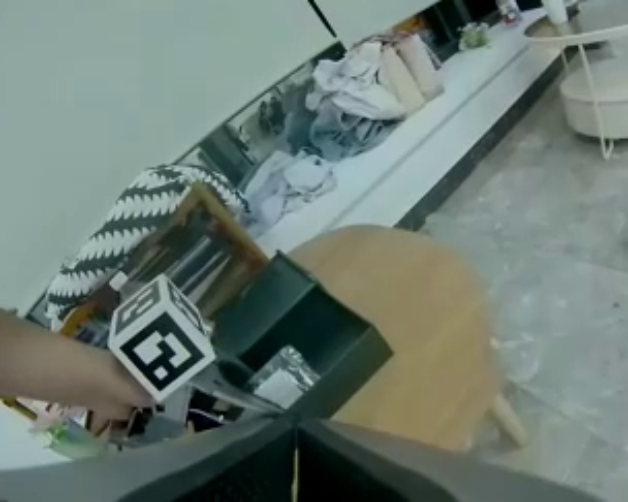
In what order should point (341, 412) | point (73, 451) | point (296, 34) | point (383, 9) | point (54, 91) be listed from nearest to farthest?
point (341, 412)
point (73, 451)
point (54, 91)
point (296, 34)
point (383, 9)

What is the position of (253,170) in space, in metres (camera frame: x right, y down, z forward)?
(-0.254, -0.340, 1.283)

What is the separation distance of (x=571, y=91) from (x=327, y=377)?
1.343 m

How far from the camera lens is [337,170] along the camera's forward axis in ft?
3.625

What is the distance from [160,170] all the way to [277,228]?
1.620 feet

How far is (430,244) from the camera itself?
422 millimetres

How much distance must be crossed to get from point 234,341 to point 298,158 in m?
0.876

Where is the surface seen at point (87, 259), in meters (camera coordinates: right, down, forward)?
(-0.419, 0.011, 0.504)

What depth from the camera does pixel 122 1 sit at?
0.775 meters

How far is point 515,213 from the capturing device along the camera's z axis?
3.189ft

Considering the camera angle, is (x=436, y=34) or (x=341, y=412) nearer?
(x=341, y=412)

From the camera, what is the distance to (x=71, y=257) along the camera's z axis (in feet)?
2.970

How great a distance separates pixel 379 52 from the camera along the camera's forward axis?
0.985 meters

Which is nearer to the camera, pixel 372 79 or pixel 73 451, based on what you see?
pixel 73 451

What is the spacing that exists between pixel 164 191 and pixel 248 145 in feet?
2.531

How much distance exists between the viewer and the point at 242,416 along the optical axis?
277mm

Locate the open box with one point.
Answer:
(317, 323)

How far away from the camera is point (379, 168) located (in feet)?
3.519
